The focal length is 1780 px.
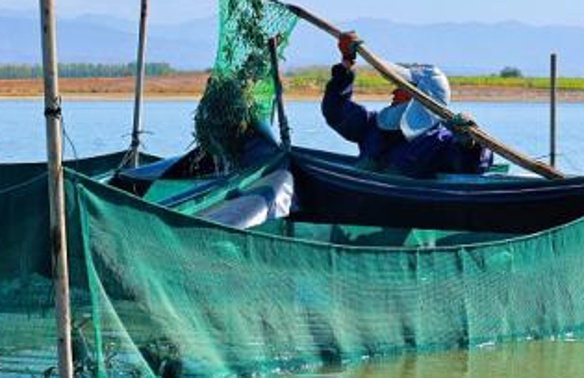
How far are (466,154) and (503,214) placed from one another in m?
1.42

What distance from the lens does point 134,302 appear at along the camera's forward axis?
346 inches

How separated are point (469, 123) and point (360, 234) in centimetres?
117

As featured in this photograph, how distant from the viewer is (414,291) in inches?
402

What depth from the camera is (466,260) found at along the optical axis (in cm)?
1032

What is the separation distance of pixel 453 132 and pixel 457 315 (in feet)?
8.83

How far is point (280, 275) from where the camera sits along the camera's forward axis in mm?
9413

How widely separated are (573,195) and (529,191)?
33 cm

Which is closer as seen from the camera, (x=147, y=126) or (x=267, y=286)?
(x=267, y=286)

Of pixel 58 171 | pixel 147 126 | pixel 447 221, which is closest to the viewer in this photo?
pixel 58 171

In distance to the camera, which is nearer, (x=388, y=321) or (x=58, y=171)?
(x=58, y=171)

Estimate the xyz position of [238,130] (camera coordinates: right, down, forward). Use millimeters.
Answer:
(-390, -424, 12949)

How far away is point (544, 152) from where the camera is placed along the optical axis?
3602 centimetres

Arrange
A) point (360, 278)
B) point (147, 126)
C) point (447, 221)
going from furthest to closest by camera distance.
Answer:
point (147, 126) > point (447, 221) > point (360, 278)

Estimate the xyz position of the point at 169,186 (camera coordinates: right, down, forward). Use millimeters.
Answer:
(-887, -20, 12923)

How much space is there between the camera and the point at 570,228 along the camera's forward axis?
428 inches

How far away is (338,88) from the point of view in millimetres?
13611

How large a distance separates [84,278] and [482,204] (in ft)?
12.7

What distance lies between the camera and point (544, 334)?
1111cm

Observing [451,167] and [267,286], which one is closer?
[267,286]

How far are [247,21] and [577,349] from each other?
3609 mm

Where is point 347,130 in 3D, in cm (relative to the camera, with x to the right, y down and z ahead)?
(44, -46, 1394)

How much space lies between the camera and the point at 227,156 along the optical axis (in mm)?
13043
